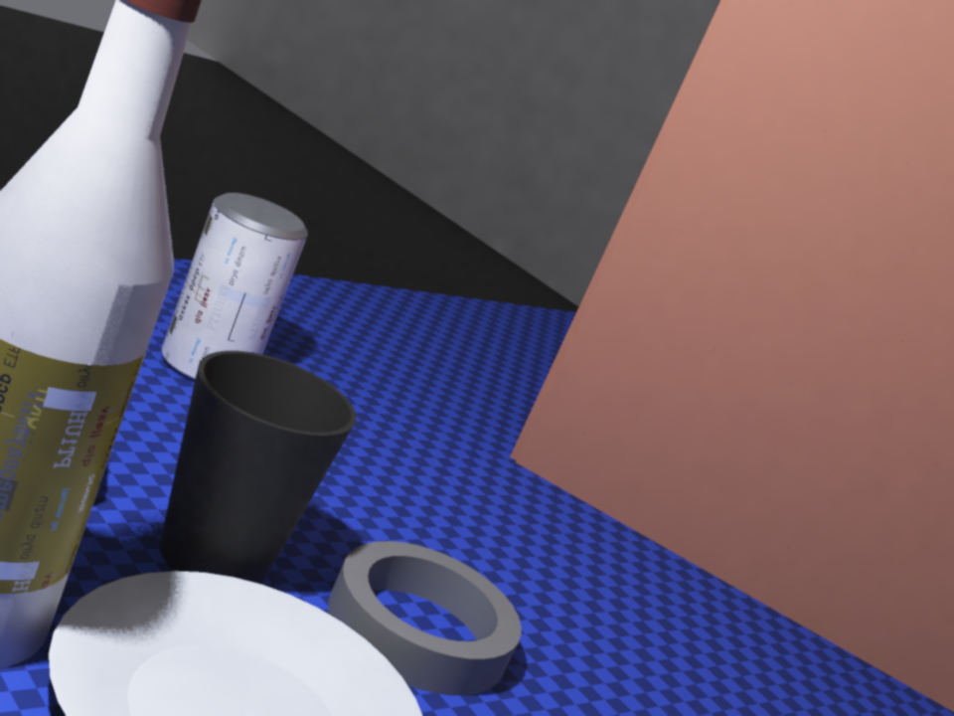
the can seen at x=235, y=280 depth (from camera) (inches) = 34.1
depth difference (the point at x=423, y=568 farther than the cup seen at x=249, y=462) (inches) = 4.2
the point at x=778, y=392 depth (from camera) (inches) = 35.8
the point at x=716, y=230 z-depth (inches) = 35.7
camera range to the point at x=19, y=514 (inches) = 20.9
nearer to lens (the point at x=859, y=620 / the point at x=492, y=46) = point at x=859, y=620
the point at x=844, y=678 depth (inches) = 34.7
